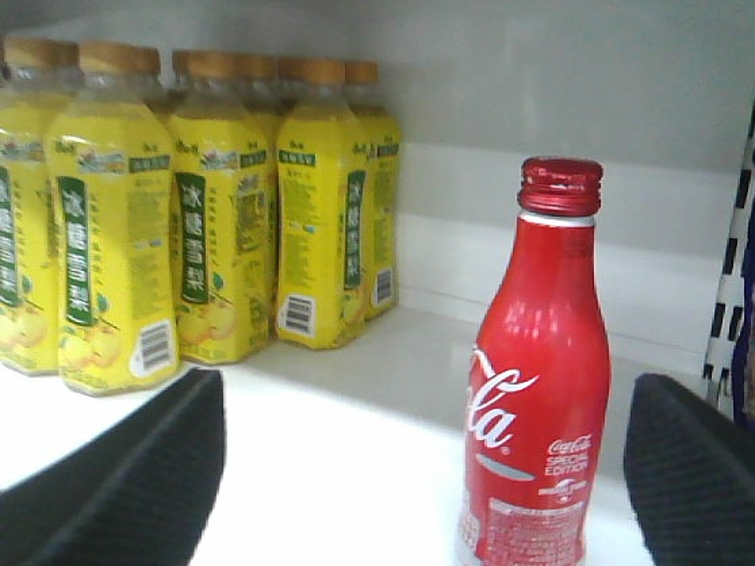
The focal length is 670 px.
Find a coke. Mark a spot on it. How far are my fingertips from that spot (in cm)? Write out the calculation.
Where the fingertips would meet: at (430, 418), depth ≈ 12.0 cm
Coke: at (535, 397), depth ≈ 22.9 cm
Forward = object depth - fingertip depth = 22.9 - 12.0 = 10.9 cm
Right of the fingertips ≈ 3.6 cm
Down from the fingertips ≈ 2.0 cm
Distance = √(forward² + right² + down²) = √(10.9² + 3.6² + 2.0²) = 11.7 cm
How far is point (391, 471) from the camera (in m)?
0.369
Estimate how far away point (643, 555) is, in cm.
31.6
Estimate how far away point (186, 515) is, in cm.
9.2
